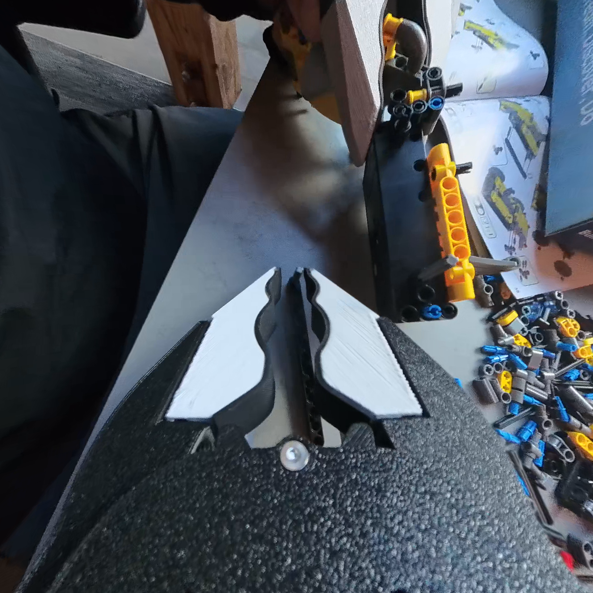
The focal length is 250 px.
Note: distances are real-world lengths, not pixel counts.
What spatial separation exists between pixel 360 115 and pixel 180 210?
7.59 inches

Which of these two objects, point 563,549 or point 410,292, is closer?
point 410,292

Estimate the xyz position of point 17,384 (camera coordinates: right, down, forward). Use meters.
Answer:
(-0.158, 0.050, 0.141)

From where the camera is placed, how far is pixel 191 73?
824 millimetres

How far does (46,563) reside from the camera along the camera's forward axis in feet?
0.14

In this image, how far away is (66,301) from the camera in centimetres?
15.4

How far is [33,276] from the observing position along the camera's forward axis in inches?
5.43

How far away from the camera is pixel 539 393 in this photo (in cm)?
16.8

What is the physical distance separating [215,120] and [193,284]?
239 millimetres

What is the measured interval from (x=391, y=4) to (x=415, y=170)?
0.337ft

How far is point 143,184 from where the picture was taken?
0.25 meters

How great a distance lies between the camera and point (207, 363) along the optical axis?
0.08 m

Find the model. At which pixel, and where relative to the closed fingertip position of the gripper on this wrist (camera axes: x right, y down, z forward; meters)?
[394,224], offset (0.049, -0.022, -0.029)

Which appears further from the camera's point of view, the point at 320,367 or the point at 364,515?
the point at 320,367

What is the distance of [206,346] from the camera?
0.08 meters

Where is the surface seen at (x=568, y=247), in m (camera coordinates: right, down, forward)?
(0.223, -0.040, 0.204)

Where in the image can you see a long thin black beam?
(310, 389)

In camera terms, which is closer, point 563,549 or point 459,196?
point 459,196

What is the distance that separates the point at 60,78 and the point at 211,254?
136.7 cm
